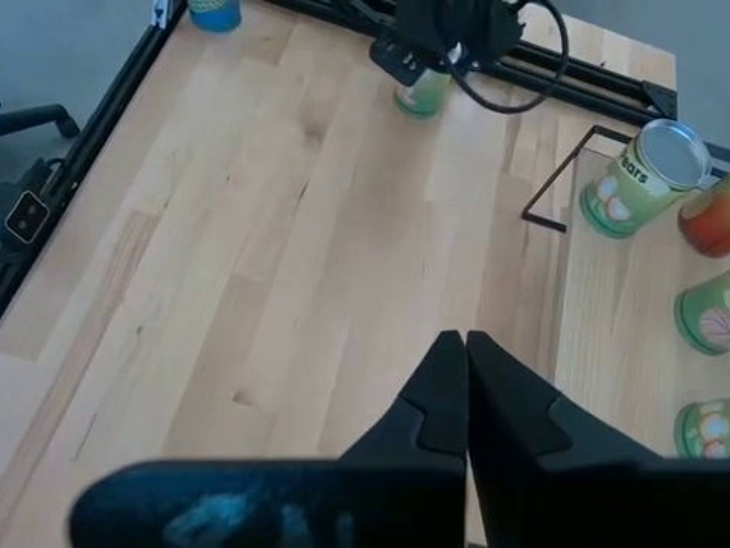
Would the spot at (70,105) be farther from the viewpoint than the spot at (668,375)? Reply YES or NO. Answer: YES
So how far away from us is the spot at (157,110) in this picture, in cm? Answer: Roughly 62.6 centimetres.
Judging from the image, how far is the spot at (607,338) from the spot at (668,375), in cm? Answer: Around 6.5 centimetres.
Give me the range from the camera to the spot at (338,37). (in cm) Answer: Roughly 71.2 centimetres.
How far back from the lens is the spot at (320,286), in cm? Answer: I'd estimate 56.7 centimetres.
how far the spot at (338,37) from the spot at (70,105)
(in cm) Answer: About 123.7 centimetres.
